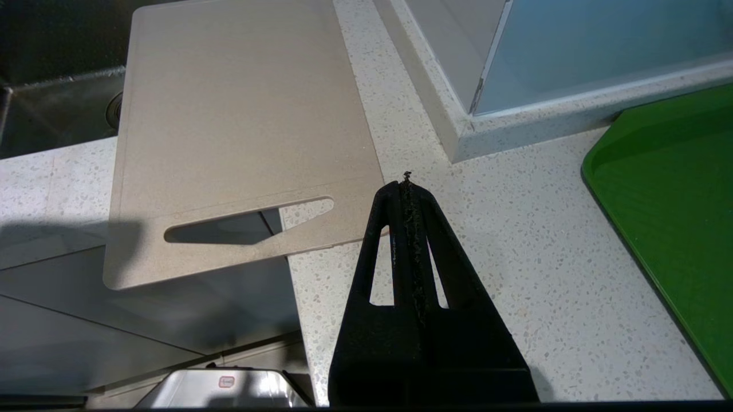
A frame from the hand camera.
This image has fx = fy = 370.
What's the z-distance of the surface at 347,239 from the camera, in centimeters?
approximately 30.9 cm
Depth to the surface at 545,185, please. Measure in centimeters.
approximately 32.8 cm
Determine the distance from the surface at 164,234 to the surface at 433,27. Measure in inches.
approximately 11.9 in
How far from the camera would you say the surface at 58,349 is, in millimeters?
approximately 547 mm
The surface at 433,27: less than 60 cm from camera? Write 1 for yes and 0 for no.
1
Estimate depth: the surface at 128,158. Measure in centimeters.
approximately 34.8 cm
